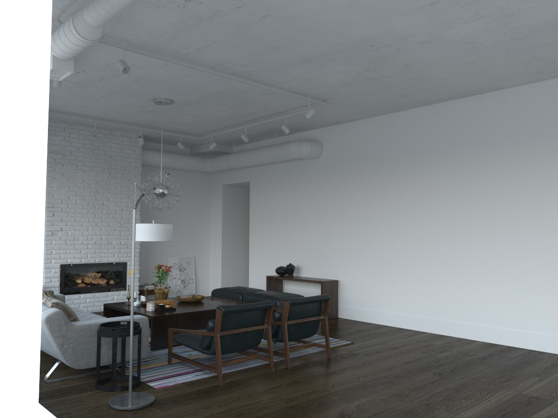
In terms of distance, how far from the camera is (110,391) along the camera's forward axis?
4.11 meters

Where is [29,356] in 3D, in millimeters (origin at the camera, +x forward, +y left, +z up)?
(2116, 1092, -645)

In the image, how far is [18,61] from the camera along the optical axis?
2129mm

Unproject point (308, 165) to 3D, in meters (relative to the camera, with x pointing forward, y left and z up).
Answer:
(8.63, -0.53, 0.78)

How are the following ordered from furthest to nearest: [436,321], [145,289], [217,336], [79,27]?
[145,289], [436,321], [217,336], [79,27]

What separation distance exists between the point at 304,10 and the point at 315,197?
4684 mm

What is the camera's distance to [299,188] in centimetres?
877

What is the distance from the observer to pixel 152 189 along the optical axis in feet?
21.2

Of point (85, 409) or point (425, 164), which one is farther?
point (425, 164)

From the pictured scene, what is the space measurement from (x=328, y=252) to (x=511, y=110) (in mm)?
3573

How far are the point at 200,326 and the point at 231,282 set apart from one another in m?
4.62

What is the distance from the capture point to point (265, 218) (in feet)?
30.9

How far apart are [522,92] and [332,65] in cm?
251

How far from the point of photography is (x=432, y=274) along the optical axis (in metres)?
6.76

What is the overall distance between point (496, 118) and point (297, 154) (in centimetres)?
326

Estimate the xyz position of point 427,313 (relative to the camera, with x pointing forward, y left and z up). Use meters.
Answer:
(6.80, -2.09, -1.47)

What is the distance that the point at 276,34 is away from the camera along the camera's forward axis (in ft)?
14.9

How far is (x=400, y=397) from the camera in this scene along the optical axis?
4.03 meters

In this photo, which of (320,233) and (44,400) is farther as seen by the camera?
(320,233)

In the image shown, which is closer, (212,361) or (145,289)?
(212,361)

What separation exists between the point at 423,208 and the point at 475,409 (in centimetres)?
356

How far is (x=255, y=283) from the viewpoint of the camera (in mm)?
9547

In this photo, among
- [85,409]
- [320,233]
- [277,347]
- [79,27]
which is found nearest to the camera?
[79,27]
